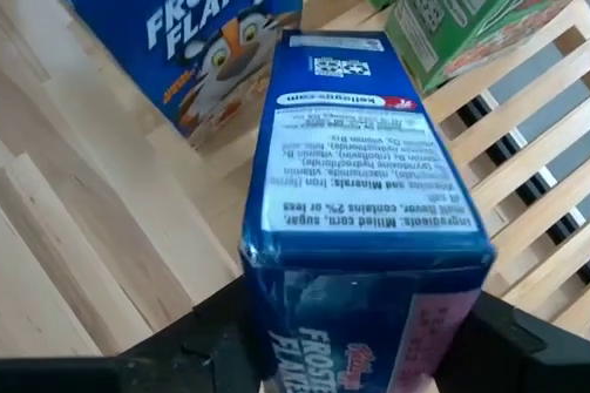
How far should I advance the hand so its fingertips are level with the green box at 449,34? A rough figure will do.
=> Around 0.08 m.
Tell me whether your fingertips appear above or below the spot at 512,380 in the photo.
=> Above.
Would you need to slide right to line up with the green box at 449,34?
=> Yes.
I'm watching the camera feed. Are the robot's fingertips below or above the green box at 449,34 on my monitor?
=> Below.
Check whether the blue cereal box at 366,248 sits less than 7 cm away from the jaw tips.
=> Yes.
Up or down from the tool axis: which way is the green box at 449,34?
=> Up.
